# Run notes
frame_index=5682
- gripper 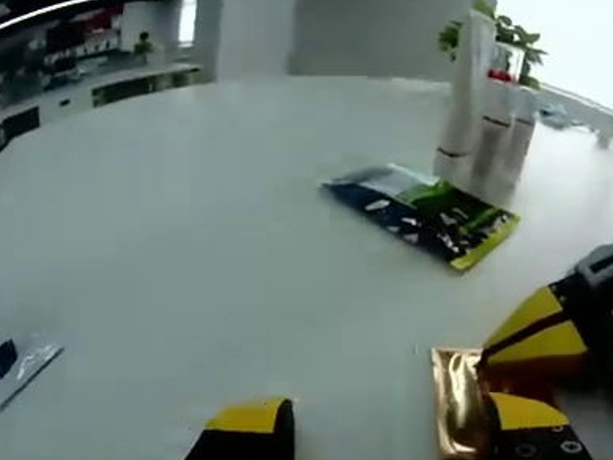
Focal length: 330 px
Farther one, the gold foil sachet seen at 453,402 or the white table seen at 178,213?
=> Checking the gold foil sachet seen at 453,402 against the white table seen at 178,213, the farther from the camera turns out to be the white table.
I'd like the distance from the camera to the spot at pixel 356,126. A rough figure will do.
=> In camera coordinates, the spot at pixel 356,126 has a depth of 513 millimeters.
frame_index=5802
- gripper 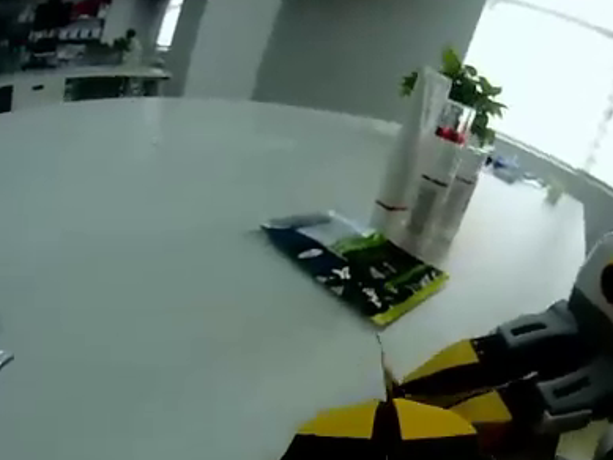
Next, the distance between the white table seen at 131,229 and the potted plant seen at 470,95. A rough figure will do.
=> The direct distance between the white table seen at 131,229 and the potted plant seen at 470,95 works out to 1025 millimeters.
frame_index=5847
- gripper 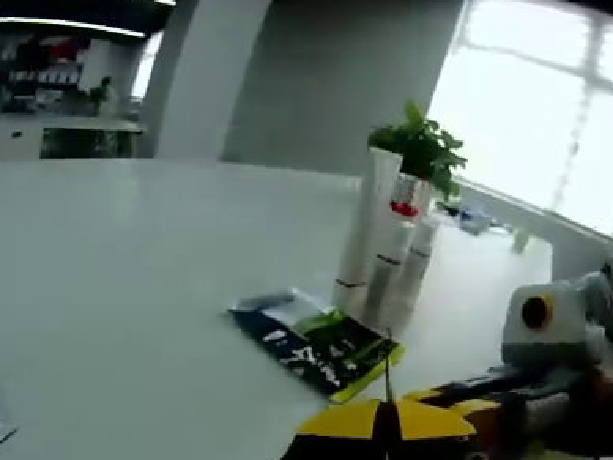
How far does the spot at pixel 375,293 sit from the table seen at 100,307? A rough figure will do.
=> distance from the table seen at 100,307 to the spot at pixel 375,293 is roughly 290 millimeters
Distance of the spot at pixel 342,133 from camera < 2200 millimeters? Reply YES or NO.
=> NO
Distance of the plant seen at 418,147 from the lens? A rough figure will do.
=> The photo places the plant seen at 418,147 at a depth of 1036 millimeters.
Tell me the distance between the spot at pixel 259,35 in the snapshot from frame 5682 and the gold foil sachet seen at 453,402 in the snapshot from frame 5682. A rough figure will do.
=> The spot at pixel 259,35 in the snapshot from frame 5682 and the gold foil sachet seen at 453,402 in the snapshot from frame 5682 are 2956 millimeters apart.
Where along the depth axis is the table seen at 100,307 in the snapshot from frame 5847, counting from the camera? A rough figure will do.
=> The table seen at 100,307 in the snapshot from frame 5847 lies at roughly 275 millimeters from the camera.
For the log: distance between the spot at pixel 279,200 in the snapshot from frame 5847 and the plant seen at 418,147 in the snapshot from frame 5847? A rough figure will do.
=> Measured in 3D, the distance from the spot at pixel 279,200 in the snapshot from frame 5847 to the plant seen at 418,147 in the snapshot from frame 5847 is 508 millimeters.
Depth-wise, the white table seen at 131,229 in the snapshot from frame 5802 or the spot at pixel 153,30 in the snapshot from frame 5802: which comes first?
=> Of the white table seen at 131,229 in the snapshot from frame 5802 and the spot at pixel 153,30 in the snapshot from frame 5802, the shallower in depth is the white table seen at 131,229 in the snapshot from frame 5802.
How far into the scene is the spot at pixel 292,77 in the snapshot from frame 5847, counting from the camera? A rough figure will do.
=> The camera sees the spot at pixel 292,77 in the snapshot from frame 5847 at a depth of 3183 millimeters.
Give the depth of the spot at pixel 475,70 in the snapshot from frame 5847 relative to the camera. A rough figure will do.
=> The spot at pixel 475,70 in the snapshot from frame 5847 has a depth from the camera of 2141 millimeters.
